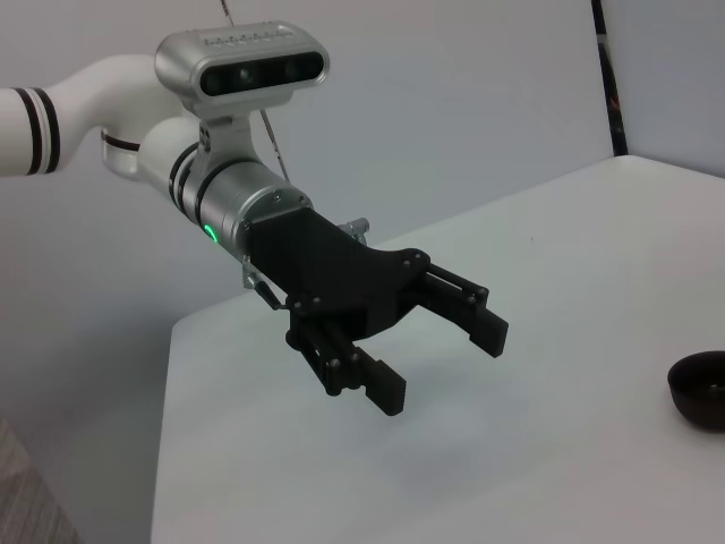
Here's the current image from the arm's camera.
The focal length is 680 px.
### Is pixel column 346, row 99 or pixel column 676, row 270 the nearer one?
Pixel column 676, row 270.

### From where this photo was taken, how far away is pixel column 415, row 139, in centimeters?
Around 81.7 cm.

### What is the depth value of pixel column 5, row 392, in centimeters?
Around 77.9 cm.

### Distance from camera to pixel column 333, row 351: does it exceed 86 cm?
No.

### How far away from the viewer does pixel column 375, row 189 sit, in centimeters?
Around 82.8 cm.

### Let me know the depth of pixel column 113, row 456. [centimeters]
Around 84.5 cm.

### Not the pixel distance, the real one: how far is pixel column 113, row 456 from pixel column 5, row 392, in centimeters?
Around 14.8 cm.

